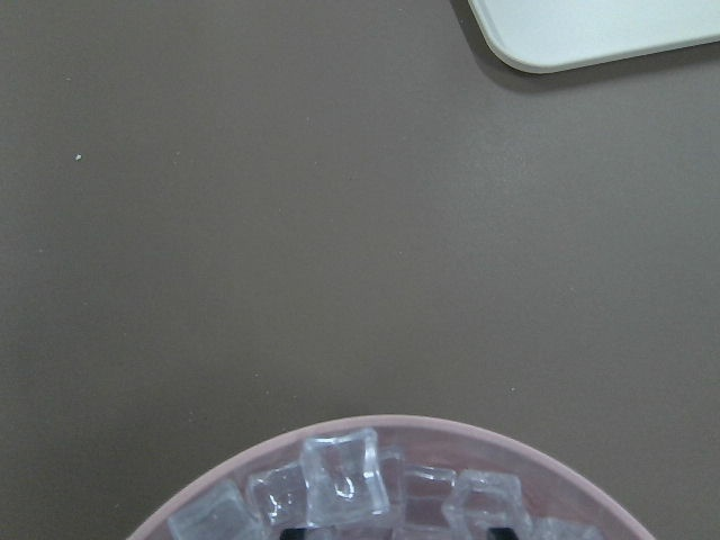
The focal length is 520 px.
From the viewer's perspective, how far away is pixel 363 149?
1.018 feet

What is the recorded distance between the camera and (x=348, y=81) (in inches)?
12.94

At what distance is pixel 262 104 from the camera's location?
0.320 metres

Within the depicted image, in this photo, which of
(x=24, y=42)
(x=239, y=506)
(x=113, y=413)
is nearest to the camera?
(x=239, y=506)

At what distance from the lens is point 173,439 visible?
0.810 ft

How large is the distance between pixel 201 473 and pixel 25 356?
0.108 meters

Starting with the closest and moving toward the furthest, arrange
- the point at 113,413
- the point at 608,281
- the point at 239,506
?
the point at 239,506, the point at 113,413, the point at 608,281

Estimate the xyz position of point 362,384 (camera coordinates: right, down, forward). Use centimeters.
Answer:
(0.1, 5.5, 25.9)

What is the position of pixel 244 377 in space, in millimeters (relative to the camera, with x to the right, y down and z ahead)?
(-57, 52, 259)

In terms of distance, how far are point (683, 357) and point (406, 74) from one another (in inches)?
8.91

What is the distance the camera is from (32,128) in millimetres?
309

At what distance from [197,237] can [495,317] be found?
0.166 meters

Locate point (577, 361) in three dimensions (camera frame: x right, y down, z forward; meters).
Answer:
(0.110, 0.045, 0.266)

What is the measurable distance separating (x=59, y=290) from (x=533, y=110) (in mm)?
291

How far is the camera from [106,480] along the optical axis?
9.41 inches

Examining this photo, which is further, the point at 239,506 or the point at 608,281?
the point at 608,281

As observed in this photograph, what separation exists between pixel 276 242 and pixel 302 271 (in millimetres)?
23

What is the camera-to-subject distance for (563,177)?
30.6 cm

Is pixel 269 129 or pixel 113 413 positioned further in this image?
pixel 269 129

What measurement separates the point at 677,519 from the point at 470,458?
0.108 m

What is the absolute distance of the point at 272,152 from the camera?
0.307 metres

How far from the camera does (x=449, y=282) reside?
280mm

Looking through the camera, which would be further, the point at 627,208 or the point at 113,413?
the point at 627,208
